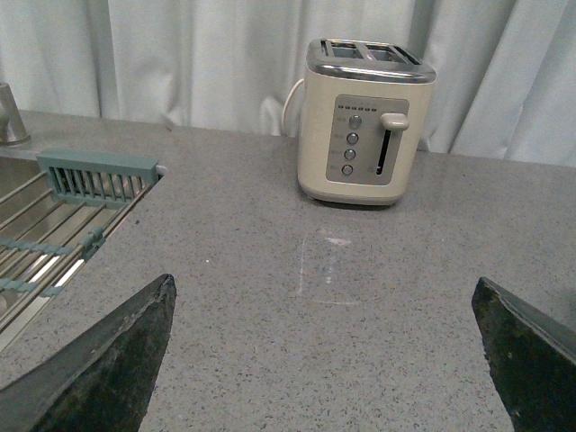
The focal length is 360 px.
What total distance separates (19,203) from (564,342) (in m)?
0.70

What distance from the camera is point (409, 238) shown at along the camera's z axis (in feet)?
1.46

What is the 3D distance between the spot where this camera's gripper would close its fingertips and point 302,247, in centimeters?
31.7

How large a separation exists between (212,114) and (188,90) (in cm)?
6.3

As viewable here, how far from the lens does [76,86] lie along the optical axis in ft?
2.34

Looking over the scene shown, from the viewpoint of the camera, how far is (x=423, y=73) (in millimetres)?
400

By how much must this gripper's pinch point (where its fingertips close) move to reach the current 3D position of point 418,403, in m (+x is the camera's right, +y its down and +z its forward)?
(0.088, 0.118, 0.166)

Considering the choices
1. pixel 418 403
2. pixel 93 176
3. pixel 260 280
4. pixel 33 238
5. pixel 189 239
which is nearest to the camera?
pixel 418 403

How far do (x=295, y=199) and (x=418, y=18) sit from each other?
37.3 cm

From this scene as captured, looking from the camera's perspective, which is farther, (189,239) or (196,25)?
(196,25)

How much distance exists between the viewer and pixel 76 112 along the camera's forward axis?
74.5cm

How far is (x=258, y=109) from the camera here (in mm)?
701

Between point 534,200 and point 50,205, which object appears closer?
point 534,200

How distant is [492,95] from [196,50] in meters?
0.52

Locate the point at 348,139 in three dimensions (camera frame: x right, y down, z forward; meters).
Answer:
(0.073, -0.098, 0.430)

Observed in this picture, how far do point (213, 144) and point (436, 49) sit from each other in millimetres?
413

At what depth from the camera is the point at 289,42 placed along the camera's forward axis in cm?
62.6

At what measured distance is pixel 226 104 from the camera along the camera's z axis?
2.290 feet

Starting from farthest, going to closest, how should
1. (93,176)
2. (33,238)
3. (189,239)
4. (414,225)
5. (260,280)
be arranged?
(93,176)
(33,238)
(414,225)
(189,239)
(260,280)

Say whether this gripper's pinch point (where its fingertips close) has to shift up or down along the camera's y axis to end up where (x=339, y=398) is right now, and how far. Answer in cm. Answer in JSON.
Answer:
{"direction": "down", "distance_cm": 11.4}

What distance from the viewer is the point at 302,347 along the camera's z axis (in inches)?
11.91

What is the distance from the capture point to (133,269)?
1.224 feet

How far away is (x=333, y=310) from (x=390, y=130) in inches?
8.46

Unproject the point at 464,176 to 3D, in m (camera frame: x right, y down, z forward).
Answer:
(0.302, -0.076, 0.609)

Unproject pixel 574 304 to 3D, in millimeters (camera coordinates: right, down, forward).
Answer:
(295, 86, 366)

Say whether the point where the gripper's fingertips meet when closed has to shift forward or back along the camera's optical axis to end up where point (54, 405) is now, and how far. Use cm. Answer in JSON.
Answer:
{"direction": "back", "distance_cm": 4.5}

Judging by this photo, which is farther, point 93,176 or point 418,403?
point 93,176
